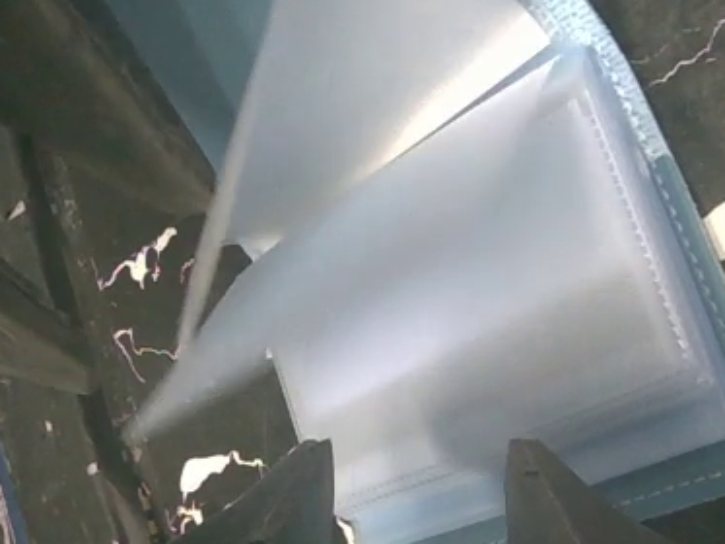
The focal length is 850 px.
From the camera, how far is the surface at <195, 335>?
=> 24.0 cm.
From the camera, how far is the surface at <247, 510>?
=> 10.6 cm.
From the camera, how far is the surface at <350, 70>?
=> 18.7 cm.
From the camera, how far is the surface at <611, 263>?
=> 14.8 cm.
